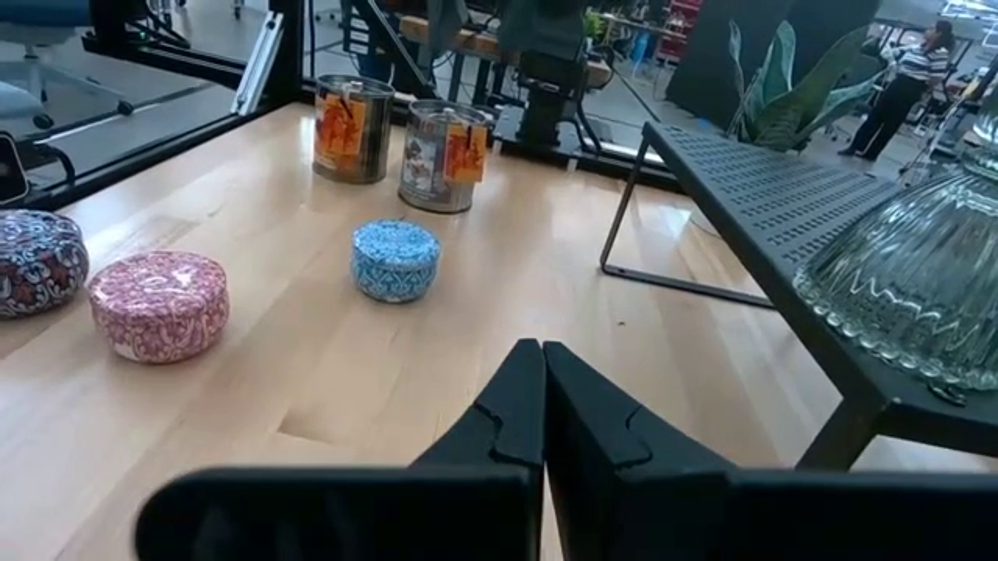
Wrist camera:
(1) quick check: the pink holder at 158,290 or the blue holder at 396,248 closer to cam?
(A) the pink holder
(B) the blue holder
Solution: A
